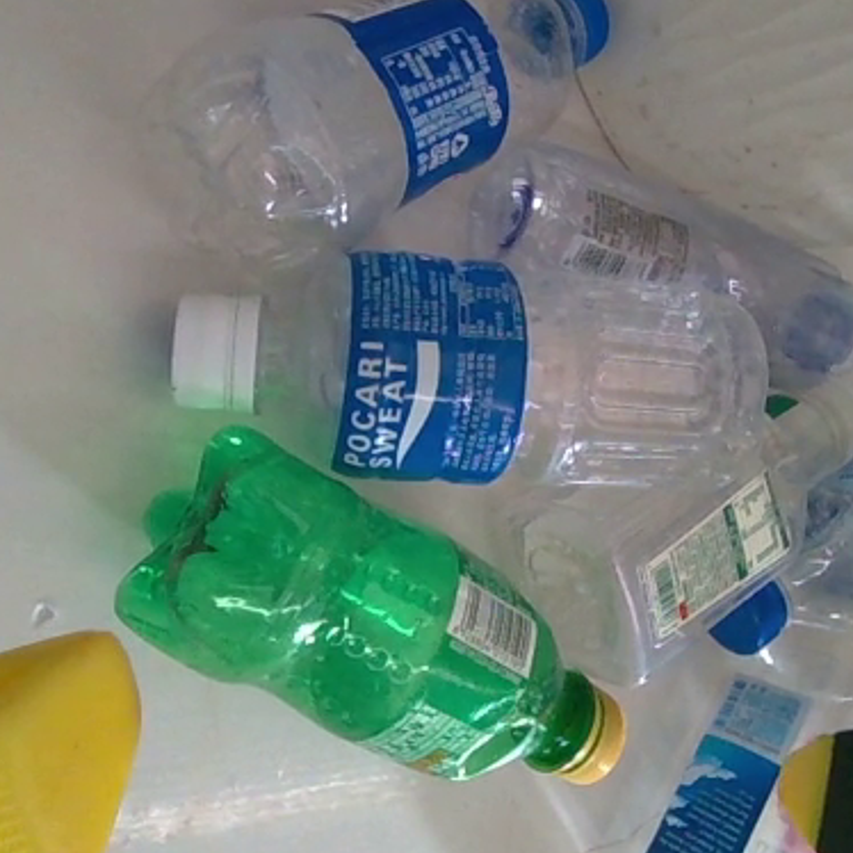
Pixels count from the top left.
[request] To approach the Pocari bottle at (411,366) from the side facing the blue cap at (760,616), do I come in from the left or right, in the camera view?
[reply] Right
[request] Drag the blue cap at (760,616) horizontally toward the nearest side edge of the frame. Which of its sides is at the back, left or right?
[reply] Left
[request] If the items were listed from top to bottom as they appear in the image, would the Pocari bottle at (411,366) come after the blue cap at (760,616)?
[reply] No
